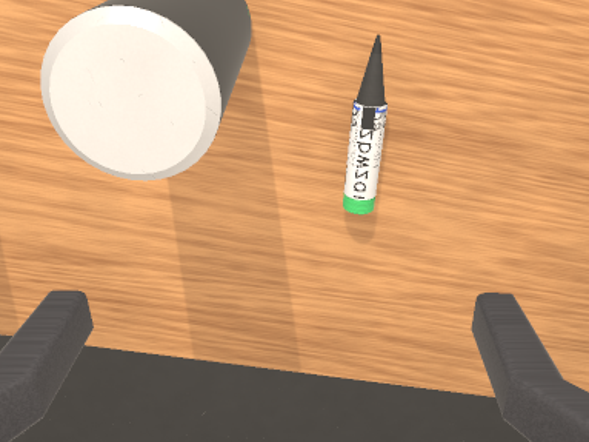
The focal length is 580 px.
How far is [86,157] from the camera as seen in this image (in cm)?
18.4

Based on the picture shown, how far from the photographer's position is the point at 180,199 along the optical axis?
13.34 inches

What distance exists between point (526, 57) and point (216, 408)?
1169 mm

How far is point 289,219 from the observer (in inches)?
13.55

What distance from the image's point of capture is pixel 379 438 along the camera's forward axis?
4.437 feet

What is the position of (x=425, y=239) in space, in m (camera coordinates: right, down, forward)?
(0.079, 0.011, 0.350)

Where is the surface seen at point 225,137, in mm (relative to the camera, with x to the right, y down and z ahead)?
(-38, -45, 321)

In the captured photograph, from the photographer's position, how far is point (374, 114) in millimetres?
295

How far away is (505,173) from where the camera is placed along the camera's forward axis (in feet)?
1.078

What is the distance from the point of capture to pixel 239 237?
0.350 meters

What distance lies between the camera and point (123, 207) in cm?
34.2

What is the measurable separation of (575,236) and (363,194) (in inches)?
5.51
